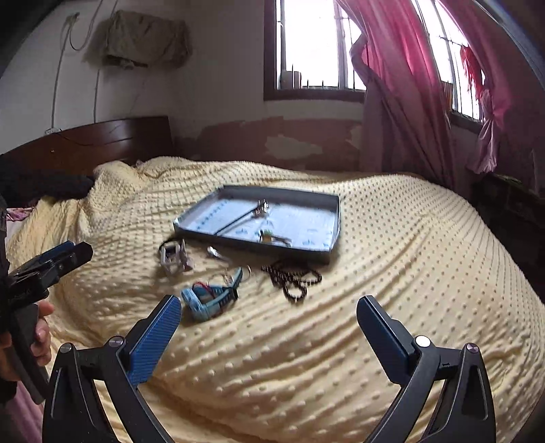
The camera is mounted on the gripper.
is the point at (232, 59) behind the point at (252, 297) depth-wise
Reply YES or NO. YES
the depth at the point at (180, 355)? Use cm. The point at (180, 355) appears at a camera distance of 21.1 cm.
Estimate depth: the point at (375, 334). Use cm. The distance from the camera to the point at (375, 334) is 7.9 cm.
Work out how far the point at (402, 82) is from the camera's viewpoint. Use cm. The estimated depth of the point at (402, 82) from the camera is 72.6 cm.
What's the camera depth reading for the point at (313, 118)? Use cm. Along the camera's viewing axis, the point at (313, 118) is 110.5 cm out.
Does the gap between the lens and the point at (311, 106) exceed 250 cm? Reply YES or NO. NO
